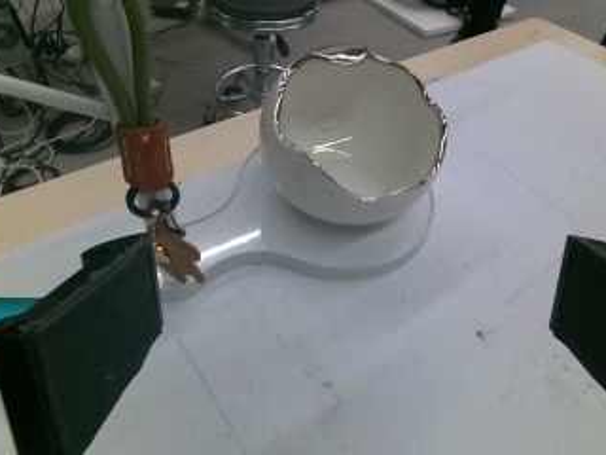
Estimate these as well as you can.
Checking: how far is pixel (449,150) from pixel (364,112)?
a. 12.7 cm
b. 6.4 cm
a
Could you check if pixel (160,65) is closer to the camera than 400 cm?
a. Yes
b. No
a
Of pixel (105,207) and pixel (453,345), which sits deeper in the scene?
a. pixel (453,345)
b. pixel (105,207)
b
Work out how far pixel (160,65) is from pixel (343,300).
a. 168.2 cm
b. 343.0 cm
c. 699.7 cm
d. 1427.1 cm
a
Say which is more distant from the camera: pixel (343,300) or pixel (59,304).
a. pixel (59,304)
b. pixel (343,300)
b
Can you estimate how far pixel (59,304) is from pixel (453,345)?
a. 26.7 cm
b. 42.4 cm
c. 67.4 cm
a
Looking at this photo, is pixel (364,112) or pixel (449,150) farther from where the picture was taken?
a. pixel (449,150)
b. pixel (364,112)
a
